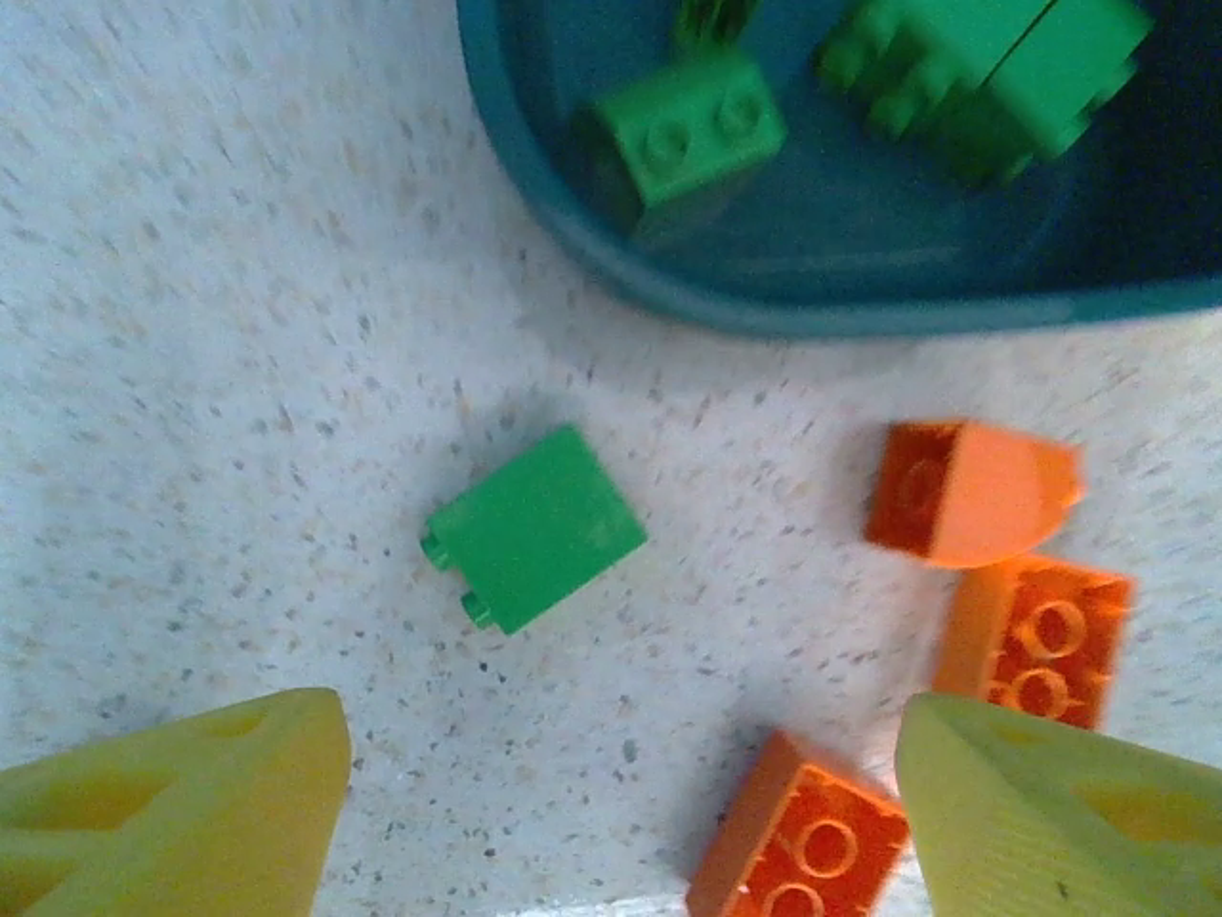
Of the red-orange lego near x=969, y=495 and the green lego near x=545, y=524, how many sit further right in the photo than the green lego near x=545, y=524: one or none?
one

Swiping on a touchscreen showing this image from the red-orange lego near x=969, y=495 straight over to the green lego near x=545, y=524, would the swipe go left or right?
left

